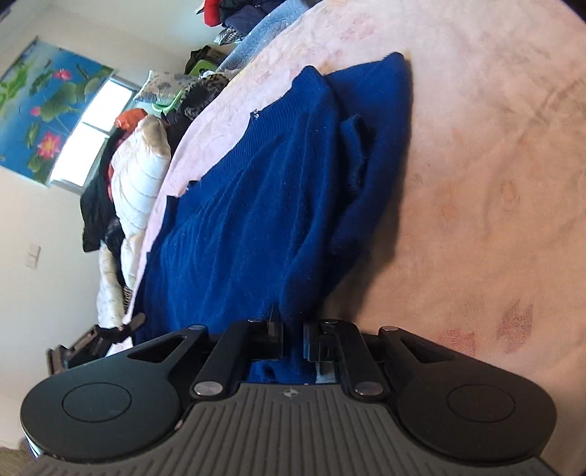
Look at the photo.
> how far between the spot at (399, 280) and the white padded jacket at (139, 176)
approx. 0.693 m
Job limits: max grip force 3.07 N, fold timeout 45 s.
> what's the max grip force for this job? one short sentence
The max grip force is 3.07 N.
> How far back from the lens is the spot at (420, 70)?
approx. 0.136 m
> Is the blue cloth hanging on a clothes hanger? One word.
No
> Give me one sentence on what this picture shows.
A wrist-camera view of a dark blue garment lying on a pale pinkish sheet, with black gripper fingers at the bottom and a pile of clothes and a colorful floral picture in the background.
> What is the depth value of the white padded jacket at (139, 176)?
approx. 0.616 m
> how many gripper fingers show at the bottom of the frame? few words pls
Two gripper fingers
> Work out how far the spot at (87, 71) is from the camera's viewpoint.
approx. 1.497 m
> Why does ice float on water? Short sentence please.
Ice floats because it is less dense than liquid water.
